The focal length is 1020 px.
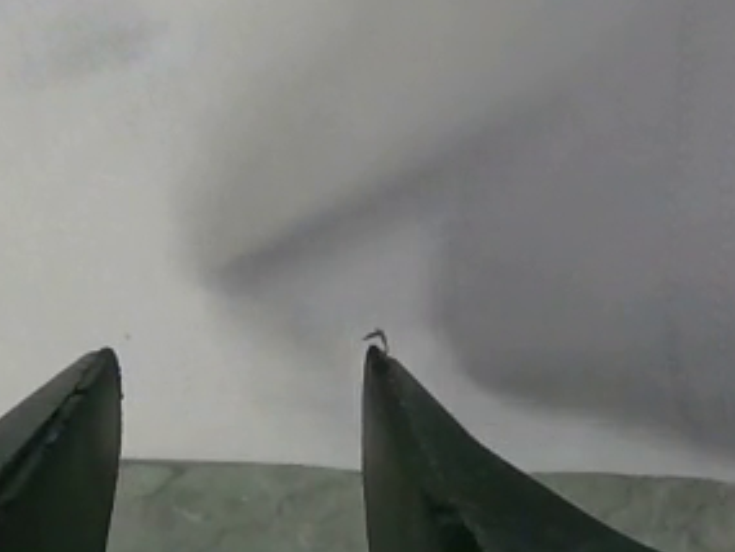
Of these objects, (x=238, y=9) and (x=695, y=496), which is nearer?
(x=238, y=9)

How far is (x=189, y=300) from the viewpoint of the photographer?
178mm

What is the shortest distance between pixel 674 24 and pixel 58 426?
9.5cm

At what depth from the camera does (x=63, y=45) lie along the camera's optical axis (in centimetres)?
15.9

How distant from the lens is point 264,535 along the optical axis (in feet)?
0.667

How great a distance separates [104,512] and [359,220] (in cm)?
6.0

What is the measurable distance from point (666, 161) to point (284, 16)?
2.32 inches

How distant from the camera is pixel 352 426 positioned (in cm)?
18.4

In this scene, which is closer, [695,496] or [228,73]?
[228,73]

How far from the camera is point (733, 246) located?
153 mm

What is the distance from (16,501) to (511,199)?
3.56 inches

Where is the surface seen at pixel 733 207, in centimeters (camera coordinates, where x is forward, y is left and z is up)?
(15.1, -5.2, 1.0)

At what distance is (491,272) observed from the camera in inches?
6.39

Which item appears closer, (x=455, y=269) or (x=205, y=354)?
(x=455, y=269)

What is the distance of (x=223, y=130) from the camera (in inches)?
6.33

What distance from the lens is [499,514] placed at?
8.9 centimetres

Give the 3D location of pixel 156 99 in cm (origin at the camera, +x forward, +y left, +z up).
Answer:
(16.0, 3.4, 2.8)

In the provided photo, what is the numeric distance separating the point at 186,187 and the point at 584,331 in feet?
0.224

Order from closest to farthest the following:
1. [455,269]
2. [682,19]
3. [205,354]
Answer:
[682,19] < [455,269] < [205,354]

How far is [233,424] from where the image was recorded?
0.190 meters

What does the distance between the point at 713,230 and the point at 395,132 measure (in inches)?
1.90

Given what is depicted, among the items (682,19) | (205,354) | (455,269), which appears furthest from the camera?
(205,354)

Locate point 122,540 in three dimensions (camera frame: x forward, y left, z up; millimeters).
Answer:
(214, 52, -56)
